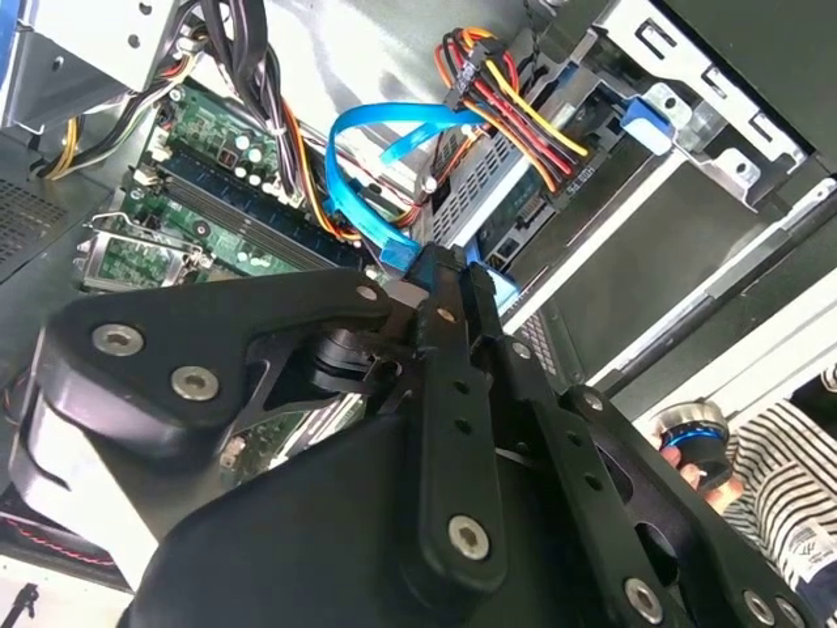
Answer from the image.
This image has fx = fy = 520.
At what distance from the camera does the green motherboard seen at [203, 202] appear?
~30.6 centimeters
